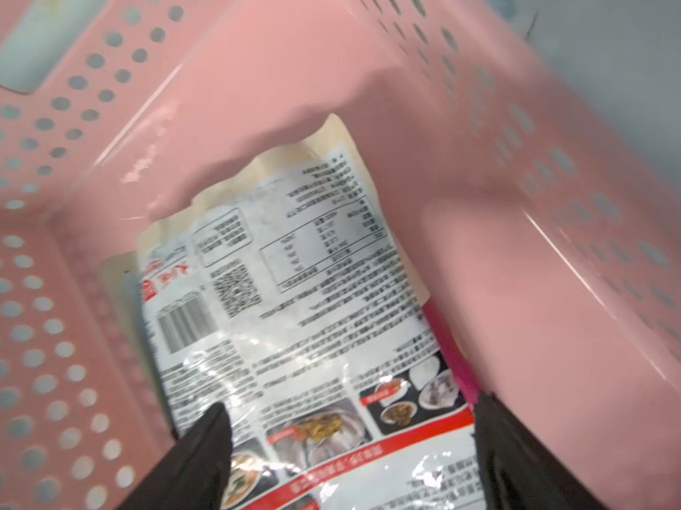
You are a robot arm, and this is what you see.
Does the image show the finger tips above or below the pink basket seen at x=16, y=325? The finger tips appear below the pink basket seen at x=16, y=325 in the image.
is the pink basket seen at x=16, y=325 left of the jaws yes
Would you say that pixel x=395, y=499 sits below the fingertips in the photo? Yes.
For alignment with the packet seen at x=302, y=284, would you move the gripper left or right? That's left.
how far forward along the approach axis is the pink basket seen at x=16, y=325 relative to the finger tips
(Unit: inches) Roughly 3 in.
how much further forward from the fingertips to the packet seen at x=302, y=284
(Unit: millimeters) 59 mm or so.
